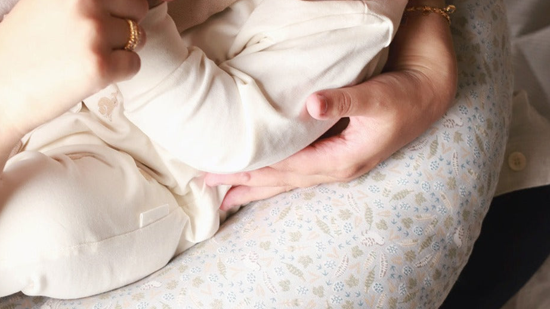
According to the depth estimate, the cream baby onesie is 63.6 centimetres from the camera.
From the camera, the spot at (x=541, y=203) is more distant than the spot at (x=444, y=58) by 15.3 centimetres.
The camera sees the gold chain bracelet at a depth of 73.3 centimetres.
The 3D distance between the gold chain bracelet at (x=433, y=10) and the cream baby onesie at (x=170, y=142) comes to 23.5 centimetres.
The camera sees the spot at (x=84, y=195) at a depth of 62.4 centimetres.
